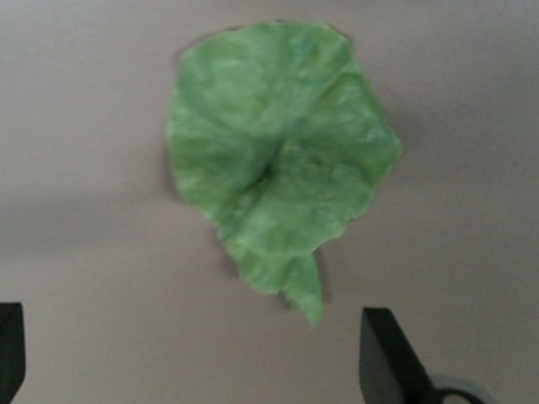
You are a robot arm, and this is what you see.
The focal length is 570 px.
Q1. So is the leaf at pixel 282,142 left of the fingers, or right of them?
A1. right

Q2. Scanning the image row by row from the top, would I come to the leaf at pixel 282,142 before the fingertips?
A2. yes

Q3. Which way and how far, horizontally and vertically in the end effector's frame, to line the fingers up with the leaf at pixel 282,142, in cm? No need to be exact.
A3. right: 3, up: 4

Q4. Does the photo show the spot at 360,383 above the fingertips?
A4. no

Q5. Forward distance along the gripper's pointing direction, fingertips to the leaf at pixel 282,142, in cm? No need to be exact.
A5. 11

